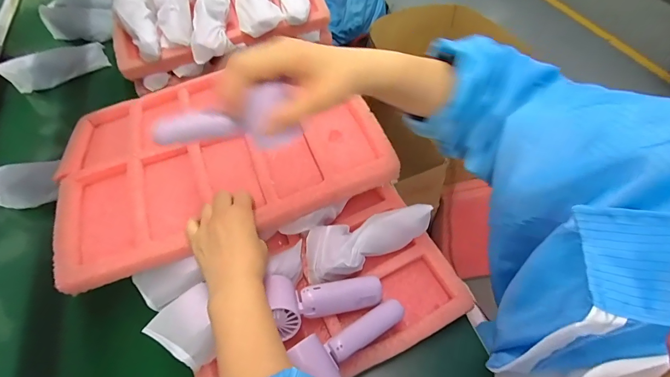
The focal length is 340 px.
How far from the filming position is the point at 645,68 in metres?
1.884

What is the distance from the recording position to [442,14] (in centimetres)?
121.2

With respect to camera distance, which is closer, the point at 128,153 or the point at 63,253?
the point at 63,253

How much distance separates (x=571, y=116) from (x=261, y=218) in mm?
339

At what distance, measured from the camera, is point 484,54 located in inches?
13.94

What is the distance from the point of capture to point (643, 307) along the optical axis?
0.629 ft

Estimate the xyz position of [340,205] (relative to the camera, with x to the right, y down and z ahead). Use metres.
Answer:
(0.008, 0.024, 0.486)

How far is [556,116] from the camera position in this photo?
0.300 meters

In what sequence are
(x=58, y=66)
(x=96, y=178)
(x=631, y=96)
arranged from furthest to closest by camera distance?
1. (x=58, y=66)
2. (x=96, y=178)
3. (x=631, y=96)

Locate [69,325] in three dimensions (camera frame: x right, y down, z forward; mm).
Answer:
(-401, 206, 514)

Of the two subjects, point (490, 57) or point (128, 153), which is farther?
point (128, 153)

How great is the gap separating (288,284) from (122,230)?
0.707 feet

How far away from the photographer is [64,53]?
0.758 m

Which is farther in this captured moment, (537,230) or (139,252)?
(139,252)

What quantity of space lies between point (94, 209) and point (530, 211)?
0.512 m

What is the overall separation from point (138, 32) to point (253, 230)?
511mm

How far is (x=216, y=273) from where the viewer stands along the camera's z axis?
0.325m

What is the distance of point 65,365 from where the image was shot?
496mm

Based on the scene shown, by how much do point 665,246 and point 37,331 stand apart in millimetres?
698

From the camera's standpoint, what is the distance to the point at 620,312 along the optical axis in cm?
19.7

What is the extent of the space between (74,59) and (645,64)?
251.3 cm

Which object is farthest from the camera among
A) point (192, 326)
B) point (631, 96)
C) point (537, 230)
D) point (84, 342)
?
point (84, 342)

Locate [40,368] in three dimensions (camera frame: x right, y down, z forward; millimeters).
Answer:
(-407, 248, 470)
